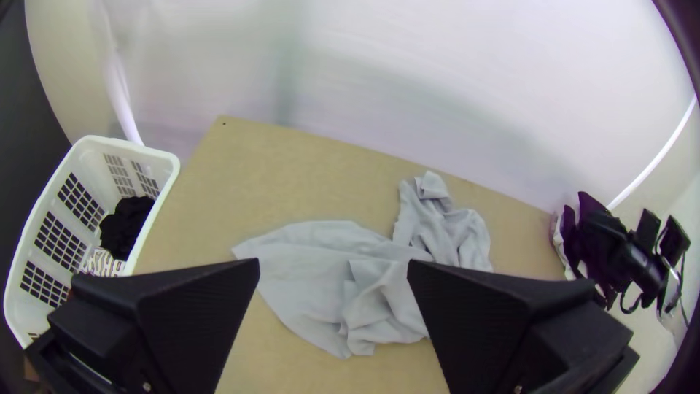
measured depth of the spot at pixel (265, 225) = 0.392 m
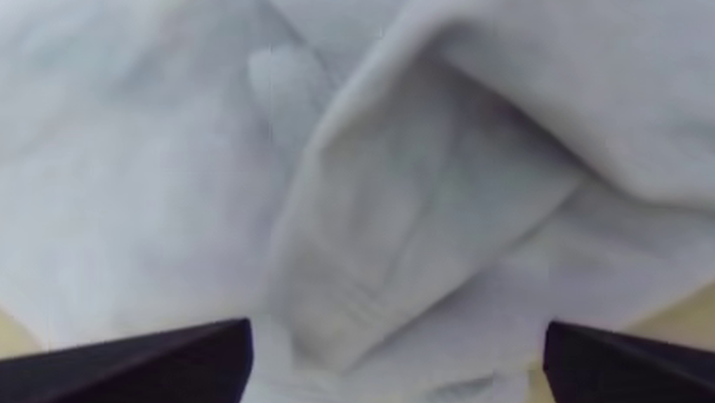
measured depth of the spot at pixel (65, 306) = 0.163 m
